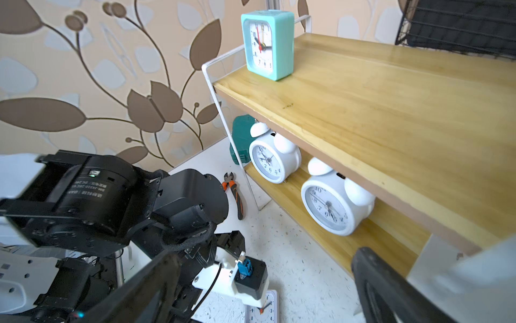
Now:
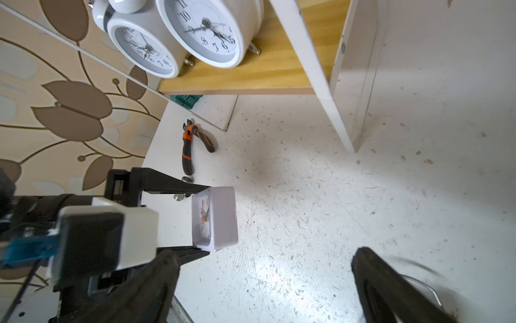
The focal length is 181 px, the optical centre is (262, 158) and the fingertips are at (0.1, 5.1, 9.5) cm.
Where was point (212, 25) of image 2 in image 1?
[331, 207]
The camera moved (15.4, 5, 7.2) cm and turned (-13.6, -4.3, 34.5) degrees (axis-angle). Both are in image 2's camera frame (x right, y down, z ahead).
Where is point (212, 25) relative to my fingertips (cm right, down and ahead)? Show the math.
In image 1: (331, 207)
Lens distortion: small
Corrected for the turn = (331, 207) rotated by (13.6, 4.3, -34.5) degrees = (349, 114)
Shift in x = 349 - 212 = 137 px
Pixels from centre = 349 - 262 = 87 px
Depth = (focal length * move right - pixels from centre * move ahead) / shift = (181 * 15.4 - 87 * 7.2) / 137 = (2787.4 - 626.4) / 137 = 2161 / 137 = 15.8 cm
Right of the camera ≈ -4.3 cm
Down from the camera ≈ -10.8 cm
Offset = (right, down, depth) - fingertips = (-4.3, -10.8, 15.8) - (0.1, 5.1, 9.5) = (-4.4, -15.9, 6.3) cm
Would closing now pinch that exact spot? no
